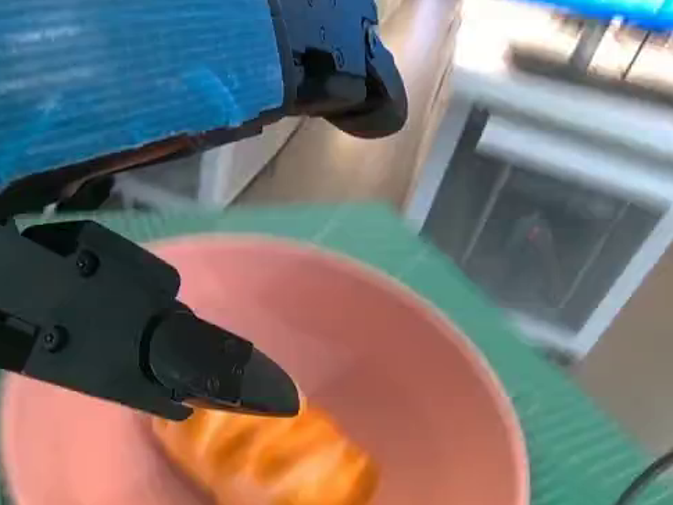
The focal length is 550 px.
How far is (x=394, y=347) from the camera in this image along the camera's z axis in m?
0.275

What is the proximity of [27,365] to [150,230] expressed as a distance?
366 millimetres

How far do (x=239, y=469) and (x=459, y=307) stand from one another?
27.8 centimetres

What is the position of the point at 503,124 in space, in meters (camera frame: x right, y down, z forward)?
(0.307, -0.238, 1.039)

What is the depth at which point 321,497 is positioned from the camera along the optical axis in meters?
0.204

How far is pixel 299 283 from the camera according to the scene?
0.943 feet

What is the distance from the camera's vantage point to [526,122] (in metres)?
1.037

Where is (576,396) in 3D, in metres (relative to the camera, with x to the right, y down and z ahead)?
(0.169, 0.102, 0.393)

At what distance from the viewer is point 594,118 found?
0.965 m

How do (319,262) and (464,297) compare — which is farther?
(464,297)

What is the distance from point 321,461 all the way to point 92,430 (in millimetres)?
90

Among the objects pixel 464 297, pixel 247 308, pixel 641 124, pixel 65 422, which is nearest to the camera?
pixel 65 422

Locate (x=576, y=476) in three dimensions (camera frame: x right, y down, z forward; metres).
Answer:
(0.143, 0.134, 0.330)

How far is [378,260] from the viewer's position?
474 millimetres

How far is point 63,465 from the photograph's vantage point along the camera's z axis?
18.0cm

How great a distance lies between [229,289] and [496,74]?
0.840 metres

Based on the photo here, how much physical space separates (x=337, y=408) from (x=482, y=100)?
0.853 meters

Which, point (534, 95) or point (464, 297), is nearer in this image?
point (464, 297)

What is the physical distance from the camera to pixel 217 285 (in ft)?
0.893

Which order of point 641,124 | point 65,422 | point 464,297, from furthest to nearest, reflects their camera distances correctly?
1. point 641,124
2. point 464,297
3. point 65,422

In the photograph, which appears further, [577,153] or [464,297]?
[577,153]

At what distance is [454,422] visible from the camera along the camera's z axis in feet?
0.794

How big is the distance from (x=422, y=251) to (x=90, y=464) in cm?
36.3
